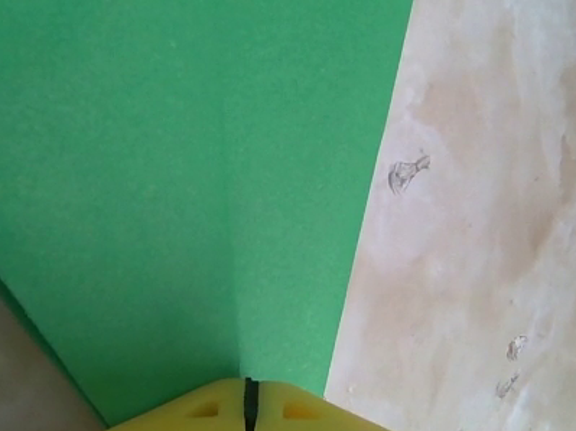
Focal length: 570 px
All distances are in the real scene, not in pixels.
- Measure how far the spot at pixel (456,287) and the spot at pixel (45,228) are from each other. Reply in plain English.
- About 0.099m apart.
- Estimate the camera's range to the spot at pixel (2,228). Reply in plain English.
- Estimated at 0.066m.
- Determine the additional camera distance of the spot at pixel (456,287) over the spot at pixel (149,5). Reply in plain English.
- The spot at pixel (456,287) is 0.062m farther back.
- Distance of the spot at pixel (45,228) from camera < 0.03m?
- no
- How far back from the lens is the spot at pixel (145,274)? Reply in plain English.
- Close to 0.079m.
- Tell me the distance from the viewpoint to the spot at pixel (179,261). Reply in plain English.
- Depth: 0.083m.
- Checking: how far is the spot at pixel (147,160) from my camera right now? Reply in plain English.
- 0.078m from the camera.
